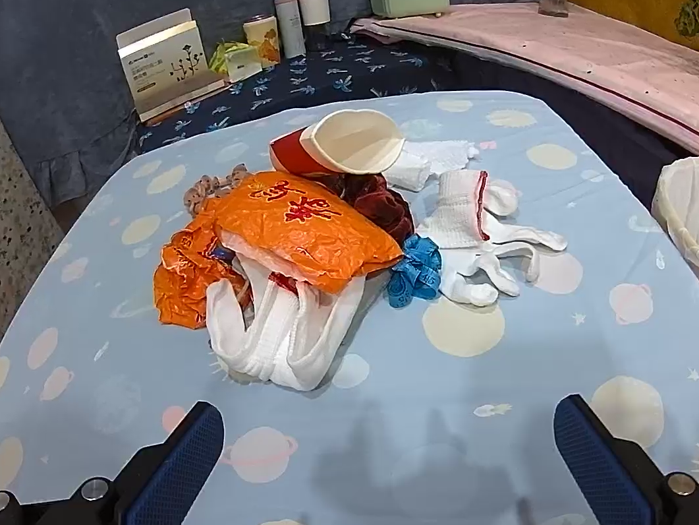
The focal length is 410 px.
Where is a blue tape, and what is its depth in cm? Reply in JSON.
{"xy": [416, 271], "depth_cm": 26.5}
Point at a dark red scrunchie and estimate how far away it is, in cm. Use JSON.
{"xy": [378, 200], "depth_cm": 27.2}
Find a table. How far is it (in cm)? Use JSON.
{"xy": [450, 514], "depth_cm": 17.2}
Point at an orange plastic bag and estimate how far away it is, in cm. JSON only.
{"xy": [292, 233], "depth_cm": 24.3}
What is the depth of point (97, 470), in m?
0.195
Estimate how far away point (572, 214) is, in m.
0.316
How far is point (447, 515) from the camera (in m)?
0.171
